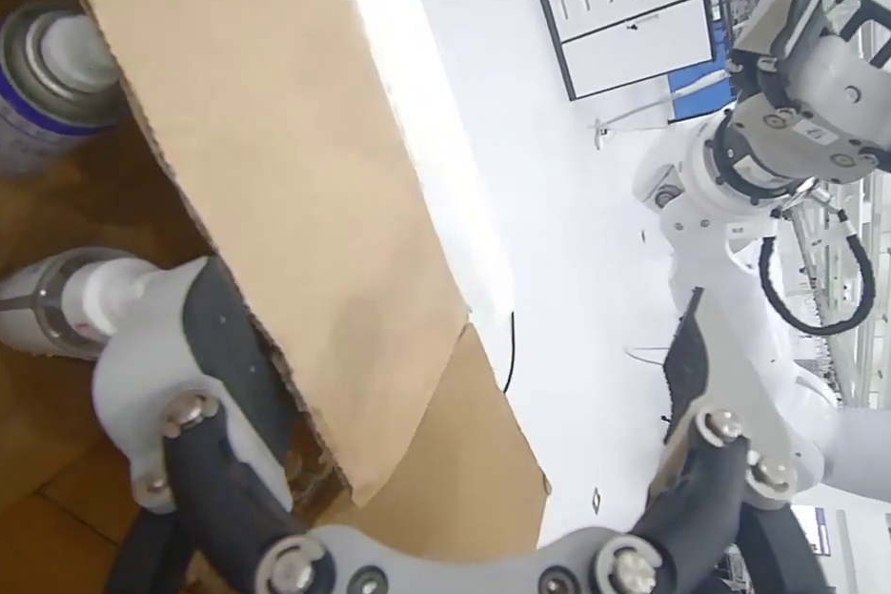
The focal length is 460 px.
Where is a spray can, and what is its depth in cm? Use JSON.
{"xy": [67, 300], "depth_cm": 13.7}
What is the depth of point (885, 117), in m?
0.199
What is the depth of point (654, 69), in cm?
246.8
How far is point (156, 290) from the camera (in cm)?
9.3
